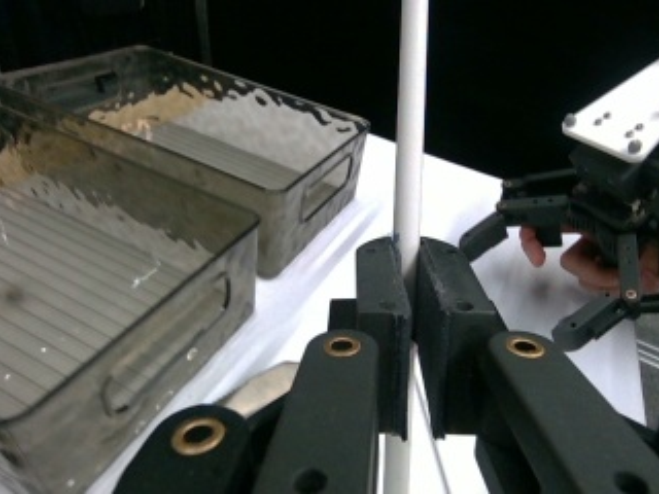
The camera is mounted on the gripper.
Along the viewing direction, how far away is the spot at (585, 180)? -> 10.4 inches
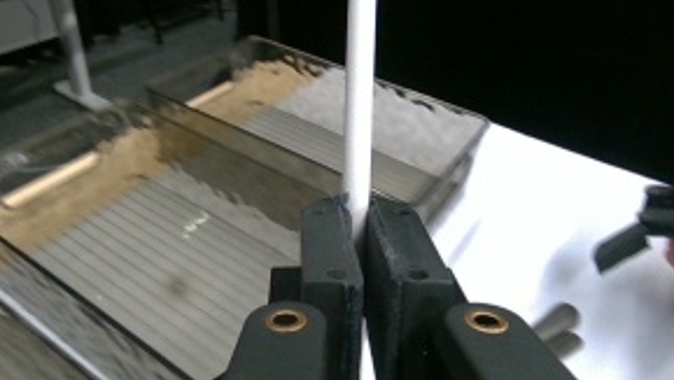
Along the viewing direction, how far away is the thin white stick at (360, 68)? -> 4.7 inches
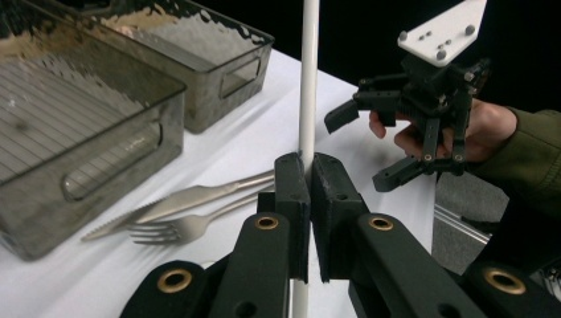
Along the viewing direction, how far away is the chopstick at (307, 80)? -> 4.6 inches
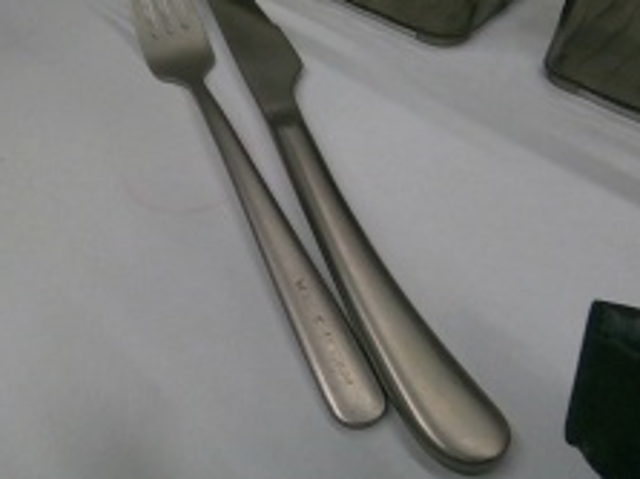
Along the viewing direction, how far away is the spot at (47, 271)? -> 6.2 inches
